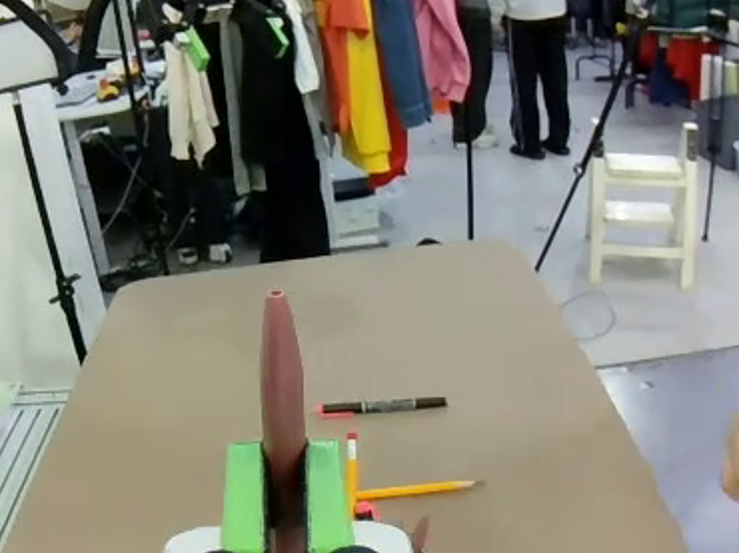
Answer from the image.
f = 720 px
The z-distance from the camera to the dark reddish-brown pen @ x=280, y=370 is 0.13 m.
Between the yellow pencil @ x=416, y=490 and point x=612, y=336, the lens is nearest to the yellow pencil @ x=416, y=490.
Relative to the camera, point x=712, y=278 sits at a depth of 2.79 m.
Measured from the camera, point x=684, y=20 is 3.87 m away.
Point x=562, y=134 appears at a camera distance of 4.02 m.
